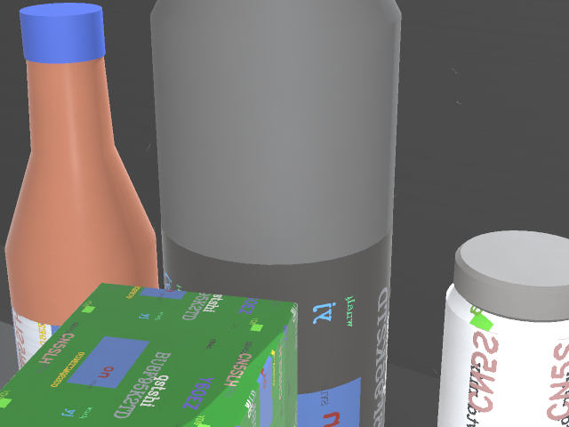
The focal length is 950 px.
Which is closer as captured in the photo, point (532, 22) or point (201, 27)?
point (201, 27)

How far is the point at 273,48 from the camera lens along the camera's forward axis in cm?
29.6

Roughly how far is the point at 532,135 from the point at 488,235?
0.341 meters

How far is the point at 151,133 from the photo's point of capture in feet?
3.032

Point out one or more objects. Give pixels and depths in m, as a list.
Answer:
- bottle (70, 181): 0.357 m

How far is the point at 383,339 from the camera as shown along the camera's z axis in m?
0.364

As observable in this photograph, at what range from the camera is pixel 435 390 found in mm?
537

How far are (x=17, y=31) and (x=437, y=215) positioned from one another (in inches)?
19.17

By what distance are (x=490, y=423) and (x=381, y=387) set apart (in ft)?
0.149

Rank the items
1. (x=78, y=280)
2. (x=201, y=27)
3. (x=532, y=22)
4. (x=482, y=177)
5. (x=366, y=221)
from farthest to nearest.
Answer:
(x=482, y=177)
(x=532, y=22)
(x=78, y=280)
(x=366, y=221)
(x=201, y=27)

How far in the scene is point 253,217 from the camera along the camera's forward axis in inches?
12.48

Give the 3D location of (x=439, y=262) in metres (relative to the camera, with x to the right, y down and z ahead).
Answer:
(0.130, 0.041, 0.794)

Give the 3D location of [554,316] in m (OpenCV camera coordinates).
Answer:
(0.101, 0.038, 0.354)

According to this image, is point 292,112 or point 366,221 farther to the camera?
point 366,221

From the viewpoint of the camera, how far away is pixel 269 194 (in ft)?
1.028

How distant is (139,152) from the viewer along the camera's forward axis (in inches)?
37.04

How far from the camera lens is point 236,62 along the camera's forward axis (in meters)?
0.299

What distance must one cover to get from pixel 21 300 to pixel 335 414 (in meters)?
0.129
